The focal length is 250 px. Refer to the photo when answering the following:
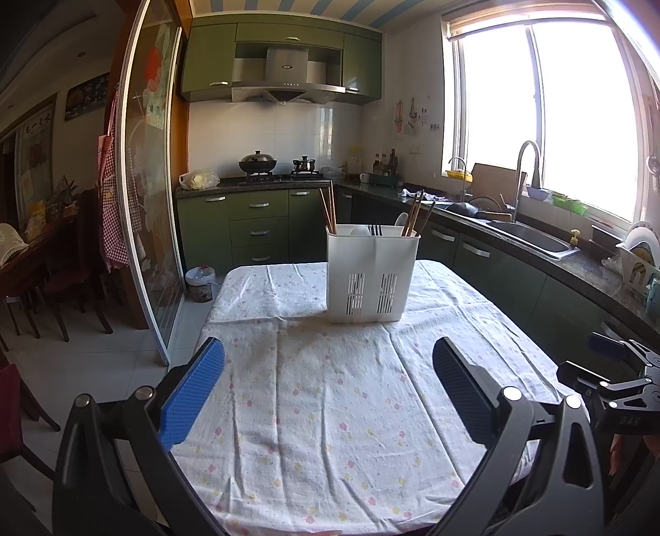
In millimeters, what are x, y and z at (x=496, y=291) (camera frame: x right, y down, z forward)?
(581, 73, 738)

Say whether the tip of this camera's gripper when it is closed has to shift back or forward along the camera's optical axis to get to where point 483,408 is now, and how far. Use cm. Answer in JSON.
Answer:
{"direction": "back", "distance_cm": 6.9}

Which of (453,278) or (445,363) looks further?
(453,278)

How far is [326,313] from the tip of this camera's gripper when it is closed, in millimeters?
323

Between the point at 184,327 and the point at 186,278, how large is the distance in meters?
0.40

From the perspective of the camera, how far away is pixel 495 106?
1113 millimetres

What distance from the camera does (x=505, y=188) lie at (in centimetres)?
107.4

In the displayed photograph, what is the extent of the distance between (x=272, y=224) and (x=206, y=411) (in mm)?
1794

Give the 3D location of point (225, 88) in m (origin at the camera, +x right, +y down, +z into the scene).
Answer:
(-0.806, -1.431, 1.502)

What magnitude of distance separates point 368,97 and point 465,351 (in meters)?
2.35

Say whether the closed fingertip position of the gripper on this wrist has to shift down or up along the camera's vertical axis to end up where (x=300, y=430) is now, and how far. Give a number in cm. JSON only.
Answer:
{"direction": "down", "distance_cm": 14.0}

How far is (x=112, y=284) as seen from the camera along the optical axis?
5.006ft

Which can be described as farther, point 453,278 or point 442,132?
point 442,132

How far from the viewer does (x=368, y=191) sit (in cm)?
155.6

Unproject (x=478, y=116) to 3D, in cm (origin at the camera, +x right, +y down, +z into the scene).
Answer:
(102.9, -105.2, 126.9)

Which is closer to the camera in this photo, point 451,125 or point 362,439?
point 362,439

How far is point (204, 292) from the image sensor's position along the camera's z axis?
5.618ft

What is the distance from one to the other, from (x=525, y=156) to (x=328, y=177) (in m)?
1.78

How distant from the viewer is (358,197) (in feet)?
5.39

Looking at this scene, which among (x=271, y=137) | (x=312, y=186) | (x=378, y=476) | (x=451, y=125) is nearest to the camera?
(x=378, y=476)

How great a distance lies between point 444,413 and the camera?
0.25m

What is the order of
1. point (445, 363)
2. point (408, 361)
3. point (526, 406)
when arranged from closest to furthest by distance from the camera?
1. point (526, 406)
2. point (445, 363)
3. point (408, 361)

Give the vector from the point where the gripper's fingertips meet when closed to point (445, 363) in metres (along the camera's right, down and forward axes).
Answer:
(0.050, 0.004, -0.037)

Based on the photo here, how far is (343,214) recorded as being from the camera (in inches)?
75.91

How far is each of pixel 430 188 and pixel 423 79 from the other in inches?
35.67

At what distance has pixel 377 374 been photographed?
1.048 feet

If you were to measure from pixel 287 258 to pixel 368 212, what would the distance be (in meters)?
0.85
